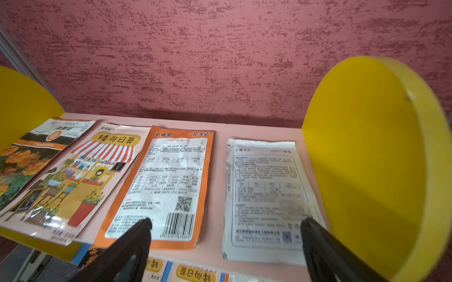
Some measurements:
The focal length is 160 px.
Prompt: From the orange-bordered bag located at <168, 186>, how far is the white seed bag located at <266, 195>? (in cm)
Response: 12.1 cm.

